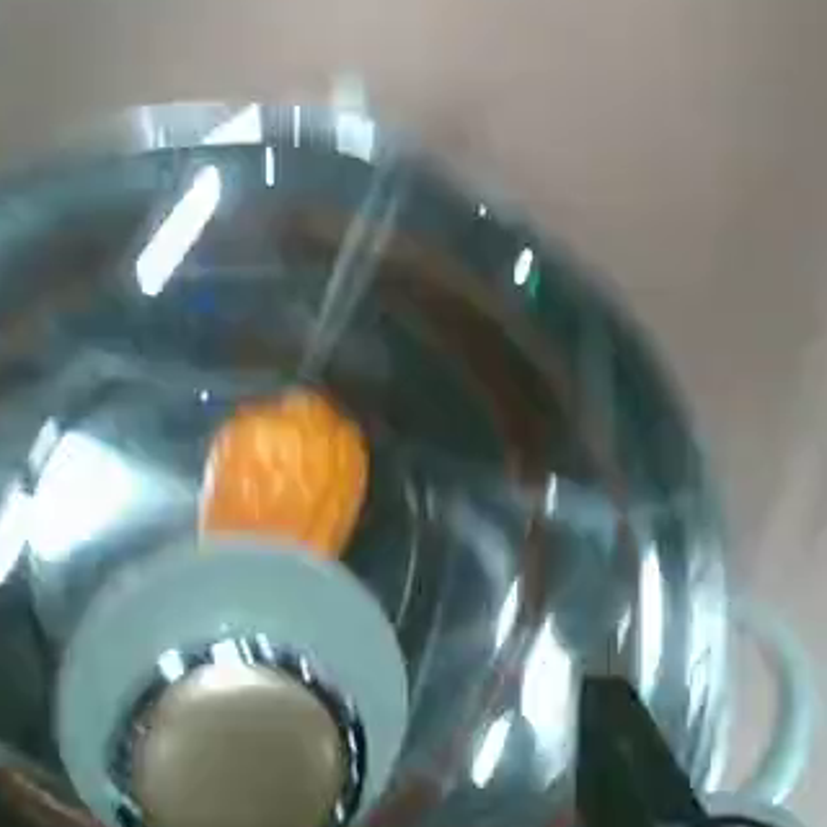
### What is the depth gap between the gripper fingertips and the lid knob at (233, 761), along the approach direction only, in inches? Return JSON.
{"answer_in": 0.5}

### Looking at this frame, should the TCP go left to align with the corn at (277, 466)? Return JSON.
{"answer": true}

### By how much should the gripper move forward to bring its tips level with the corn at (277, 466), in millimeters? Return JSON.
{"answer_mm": 120}

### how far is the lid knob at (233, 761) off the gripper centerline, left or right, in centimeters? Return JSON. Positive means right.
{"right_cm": -1.1}

